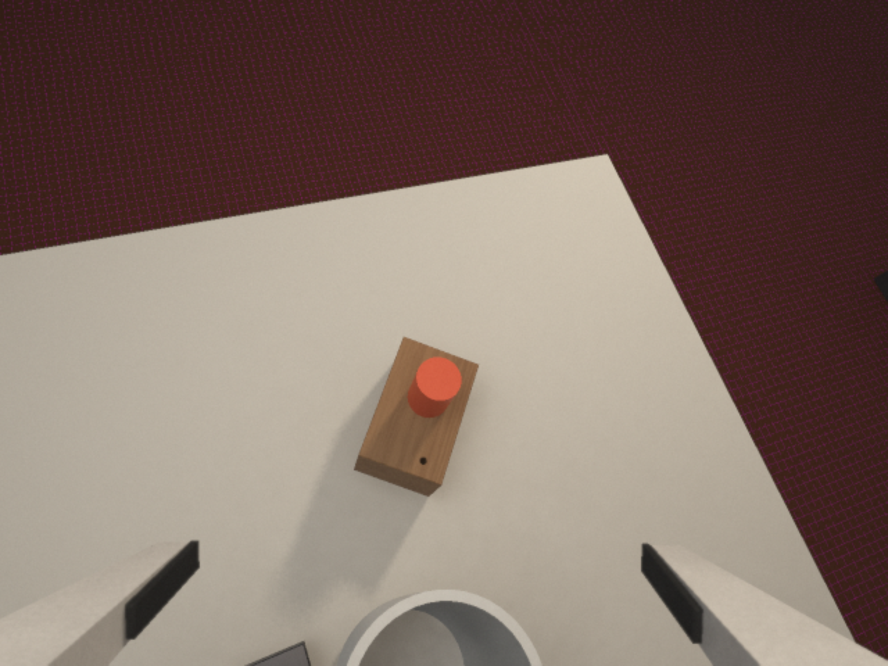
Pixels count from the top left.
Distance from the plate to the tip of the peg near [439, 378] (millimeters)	33 millimetres
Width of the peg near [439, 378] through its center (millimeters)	24 millimetres
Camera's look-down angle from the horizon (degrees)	64 deg
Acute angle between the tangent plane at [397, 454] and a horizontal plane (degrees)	0 deg
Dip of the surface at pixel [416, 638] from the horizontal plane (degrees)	0 deg
